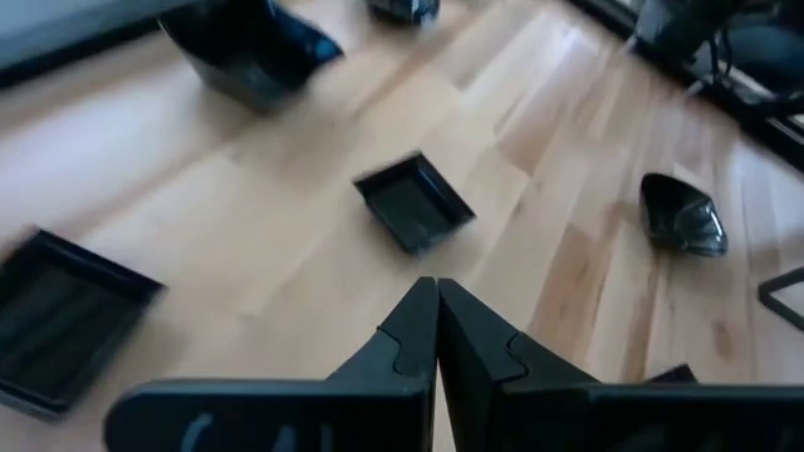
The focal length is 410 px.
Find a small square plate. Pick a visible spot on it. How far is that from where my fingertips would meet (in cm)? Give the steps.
Where the fingertips would meet: pixel (442, 301), depth ≈ 11.0 cm
Small square plate: pixel (415, 201), depth ≈ 27.4 cm
Ahead = object depth - fingertip depth = 27.4 - 11.0 = 16.4 cm
Right of the fingertips ≈ -0.3 cm
Down from the fingertips ≈ -3.8 cm
Total distance = √(ahead² + right² + down²) = √(16.4² + (-0.3)² + (-3.8)²) = 16.8 cm
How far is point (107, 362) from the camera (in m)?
0.173
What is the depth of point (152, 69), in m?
0.261
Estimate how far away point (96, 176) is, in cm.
21.4
